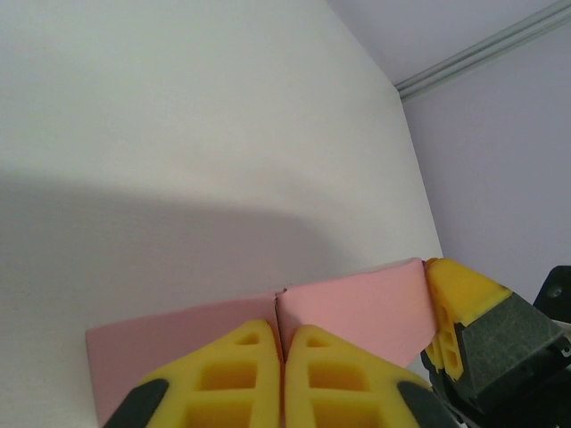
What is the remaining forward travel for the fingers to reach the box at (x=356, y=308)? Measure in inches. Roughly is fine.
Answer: Roughly 1 in
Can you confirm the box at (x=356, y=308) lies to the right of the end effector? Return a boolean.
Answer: True
